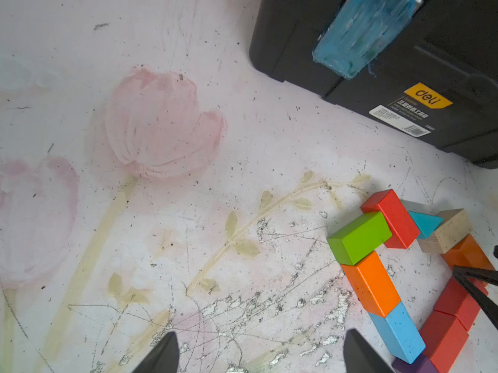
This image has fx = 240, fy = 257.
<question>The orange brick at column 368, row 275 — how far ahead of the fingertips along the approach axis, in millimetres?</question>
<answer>133 millimetres</answer>
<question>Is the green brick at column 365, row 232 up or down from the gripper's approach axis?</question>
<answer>Down</answer>
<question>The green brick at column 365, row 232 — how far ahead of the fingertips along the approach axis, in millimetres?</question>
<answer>156 millimetres</answer>
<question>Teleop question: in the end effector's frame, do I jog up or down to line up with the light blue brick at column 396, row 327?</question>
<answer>Down</answer>
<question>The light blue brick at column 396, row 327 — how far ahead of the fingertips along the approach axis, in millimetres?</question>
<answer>112 millimetres</answer>
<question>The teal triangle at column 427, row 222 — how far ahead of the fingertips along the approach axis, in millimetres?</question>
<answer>184 millimetres</answer>
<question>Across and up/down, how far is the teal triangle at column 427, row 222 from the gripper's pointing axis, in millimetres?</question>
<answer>Right: 195 millimetres; down: 53 millimetres</answer>
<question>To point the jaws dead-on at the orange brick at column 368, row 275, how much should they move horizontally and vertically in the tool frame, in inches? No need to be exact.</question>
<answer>Right: 4 inches; down: 3 inches</answer>
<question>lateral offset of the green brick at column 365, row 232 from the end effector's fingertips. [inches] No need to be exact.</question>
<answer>Right: 4 inches</answer>
